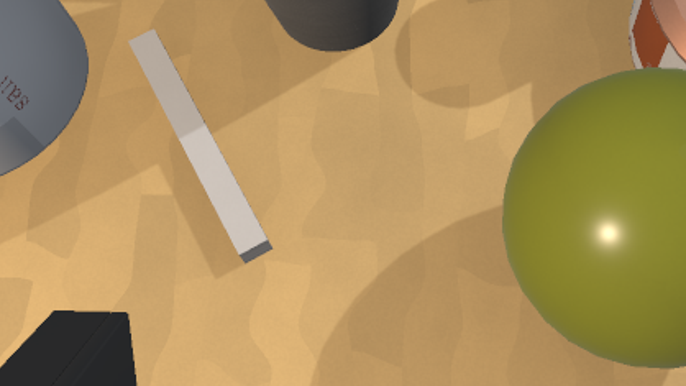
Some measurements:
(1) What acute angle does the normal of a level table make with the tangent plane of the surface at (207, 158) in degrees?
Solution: 90°
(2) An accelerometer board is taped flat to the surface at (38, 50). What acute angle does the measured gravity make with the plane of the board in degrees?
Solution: 0°
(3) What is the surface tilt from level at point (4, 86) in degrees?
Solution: 90°
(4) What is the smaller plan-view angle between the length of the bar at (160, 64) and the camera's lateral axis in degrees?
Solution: 62°
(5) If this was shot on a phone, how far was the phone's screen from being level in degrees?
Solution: 24°
